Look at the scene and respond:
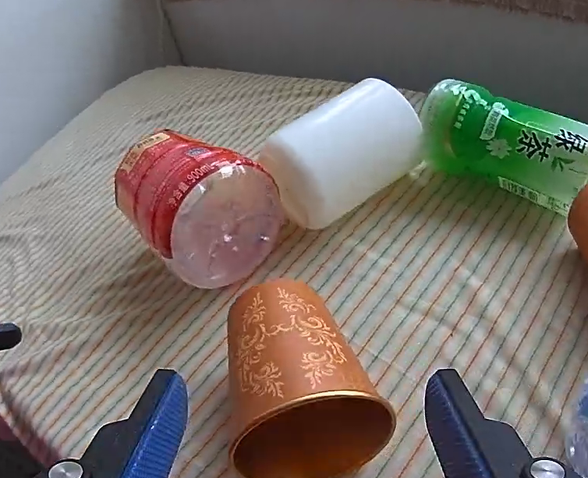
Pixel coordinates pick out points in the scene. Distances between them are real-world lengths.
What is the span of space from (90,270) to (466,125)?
0.973 feet

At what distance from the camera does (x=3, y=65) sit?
1.741 feet

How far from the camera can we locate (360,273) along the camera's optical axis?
0.293 m

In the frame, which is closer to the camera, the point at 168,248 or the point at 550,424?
the point at 550,424

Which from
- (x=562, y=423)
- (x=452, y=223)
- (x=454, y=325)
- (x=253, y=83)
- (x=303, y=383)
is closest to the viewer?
(x=303, y=383)

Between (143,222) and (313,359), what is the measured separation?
152 millimetres

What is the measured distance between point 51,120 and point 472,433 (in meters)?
0.690

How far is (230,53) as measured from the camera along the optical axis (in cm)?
68.4

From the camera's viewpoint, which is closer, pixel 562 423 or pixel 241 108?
pixel 562 423

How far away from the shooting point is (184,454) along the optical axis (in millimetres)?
232

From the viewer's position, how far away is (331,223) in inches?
12.50

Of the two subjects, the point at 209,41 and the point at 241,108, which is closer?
the point at 241,108

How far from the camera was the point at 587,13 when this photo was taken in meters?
0.353

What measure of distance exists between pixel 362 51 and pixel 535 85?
21.2cm

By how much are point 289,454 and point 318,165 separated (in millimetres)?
165

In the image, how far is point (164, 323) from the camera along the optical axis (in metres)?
0.299

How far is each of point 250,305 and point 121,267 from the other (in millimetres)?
163

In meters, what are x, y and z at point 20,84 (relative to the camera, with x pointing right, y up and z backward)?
(-0.377, 0.215, -0.562)

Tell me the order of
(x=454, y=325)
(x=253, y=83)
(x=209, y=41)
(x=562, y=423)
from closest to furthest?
(x=562, y=423) → (x=454, y=325) → (x=253, y=83) → (x=209, y=41)

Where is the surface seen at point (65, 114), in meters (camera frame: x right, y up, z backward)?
(-0.335, 0.185, -0.635)

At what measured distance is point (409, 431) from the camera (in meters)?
0.216

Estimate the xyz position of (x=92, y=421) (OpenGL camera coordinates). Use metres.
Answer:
(-0.122, -0.108, -0.256)

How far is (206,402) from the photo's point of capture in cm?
25.4
